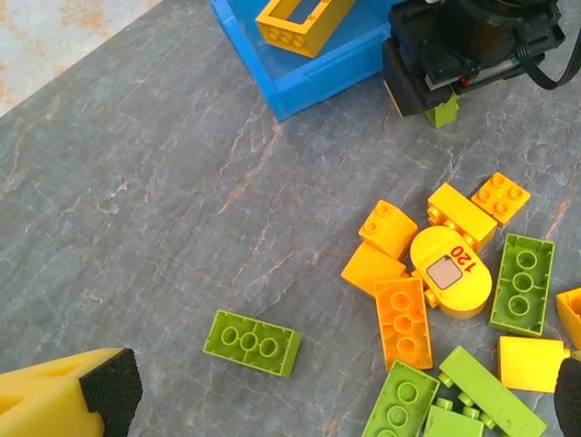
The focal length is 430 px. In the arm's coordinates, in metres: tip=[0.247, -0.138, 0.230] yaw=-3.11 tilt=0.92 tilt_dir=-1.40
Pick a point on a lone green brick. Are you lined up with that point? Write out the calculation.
Lone green brick: at (251, 343)
Going straight down, the gripper lands at: (409, 404)
Error right in the image ≈ -0.111 m
Error up in the image ≈ 0.043 m
Image right, in the arm's axes = (cos(yaw), sin(yaw)) = (cos(-3.11), sin(-3.11)) = (-1.000, -0.032)
Image up, in the arm's axes = (-sin(yaw), cos(yaw)) = (0.032, -1.000)
Move = error right * image right + error up * image up = -0.111 * (-1.000, -0.032) + 0.043 * (0.032, -1.000) = (0.112, -0.039) m
New position = tip + move = (0.247, -0.138) + (0.112, -0.039) = (0.359, -0.177) m
Distance to move = sqrt(0.112^2 + (-0.039)^2) = 0.119 m
Lined up (within 0.02 m)? 0.119 >= 0.02, so no
